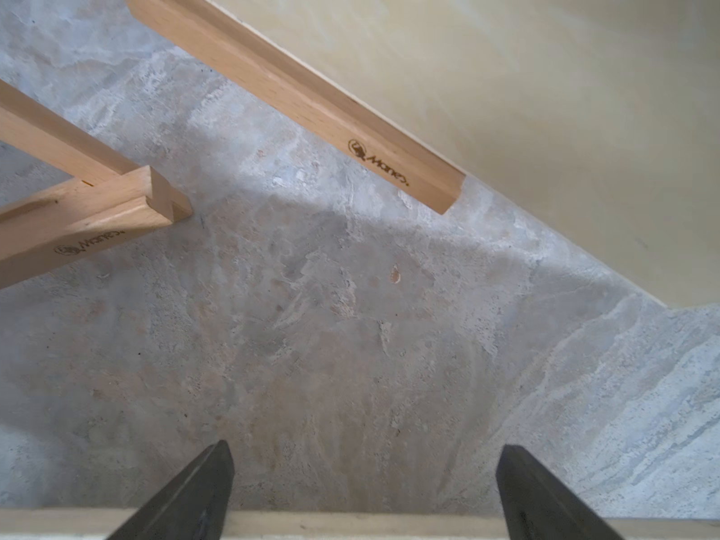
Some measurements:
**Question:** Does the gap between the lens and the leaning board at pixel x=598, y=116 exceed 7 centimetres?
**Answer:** Yes.

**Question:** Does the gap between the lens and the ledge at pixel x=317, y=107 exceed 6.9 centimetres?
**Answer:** Yes.

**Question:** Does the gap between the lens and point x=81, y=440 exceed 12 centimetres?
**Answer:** Yes.

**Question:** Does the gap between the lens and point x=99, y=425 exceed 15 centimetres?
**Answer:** Yes.

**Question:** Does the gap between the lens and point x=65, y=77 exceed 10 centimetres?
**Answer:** Yes.

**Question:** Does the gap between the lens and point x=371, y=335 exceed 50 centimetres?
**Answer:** No.

